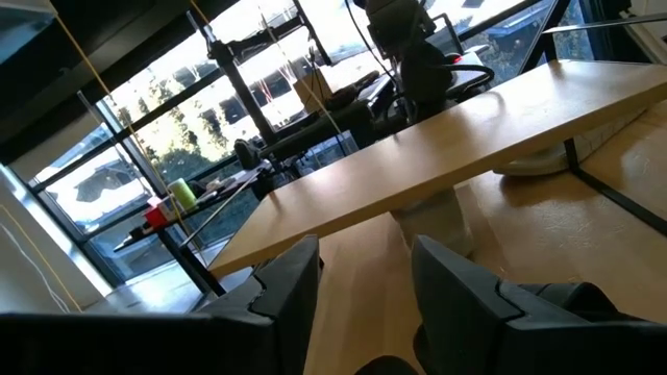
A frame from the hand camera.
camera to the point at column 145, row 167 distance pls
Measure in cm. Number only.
338

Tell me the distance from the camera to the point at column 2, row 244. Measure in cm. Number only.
330

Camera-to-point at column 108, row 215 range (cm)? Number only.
362

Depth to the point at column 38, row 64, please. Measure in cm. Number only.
306

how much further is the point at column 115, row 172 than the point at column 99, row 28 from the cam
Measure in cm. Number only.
56

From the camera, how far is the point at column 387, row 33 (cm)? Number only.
47

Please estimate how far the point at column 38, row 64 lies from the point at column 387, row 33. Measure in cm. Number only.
393

